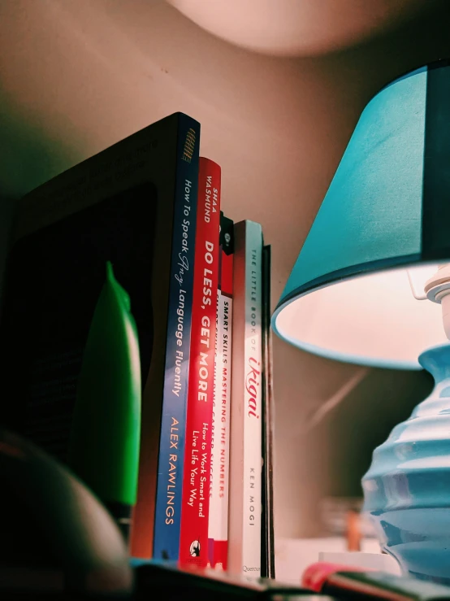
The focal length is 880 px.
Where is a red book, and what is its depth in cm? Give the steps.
Position in the image: (202, 372)
Opposite edges: (189, 563), (209, 160)
Size in pixels = sqrt((209 - 189)^2 + (563 - 160)^2) = 403 px
True size: about 20.1 cm
Distance = focal length * true size / size in pixels = 880 * 20.1 / 403 = 43.9 cm
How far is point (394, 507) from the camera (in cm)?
44.8
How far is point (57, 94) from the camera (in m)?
0.566
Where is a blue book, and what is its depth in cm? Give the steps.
Position in the image: (176, 349)
Opposite edges: (166, 557), (189, 121)
Size in pixels = sqrt((189 - 166)^2 + (557 - 121)^2) = 437 px
True size: about 20.9 cm
Distance = focal length * true size / size in pixels = 880 * 20.9 / 437 = 42.1 cm
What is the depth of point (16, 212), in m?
0.531
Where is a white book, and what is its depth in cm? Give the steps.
Position in the image: (245, 406)
Opposite edges: (245, 574), (248, 220)
Size in pixels = sqrt((248 - 245)^2 + (574 - 220)^2) = 354 px
True size: about 19.2 cm
Distance = focal length * true size / size in pixels = 880 * 19.2 / 354 = 47.7 cm
